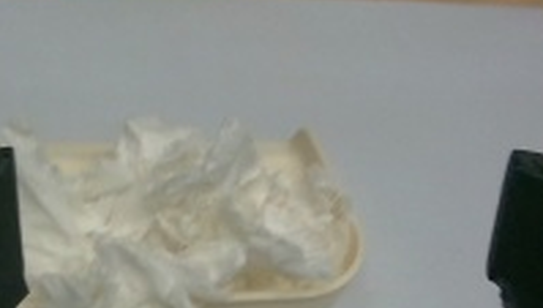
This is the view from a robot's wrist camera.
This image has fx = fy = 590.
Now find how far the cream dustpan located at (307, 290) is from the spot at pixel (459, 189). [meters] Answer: 0.115 meters
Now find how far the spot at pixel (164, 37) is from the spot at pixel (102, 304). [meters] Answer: 0.208 meters
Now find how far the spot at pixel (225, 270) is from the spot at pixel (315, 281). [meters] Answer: 0.037 meters
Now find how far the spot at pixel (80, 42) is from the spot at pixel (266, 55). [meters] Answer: 0.110 meters
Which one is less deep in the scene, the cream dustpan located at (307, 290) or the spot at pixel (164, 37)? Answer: The cream dustpan located at (307, 290)
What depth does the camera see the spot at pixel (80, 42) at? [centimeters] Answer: 32.9 centimeters
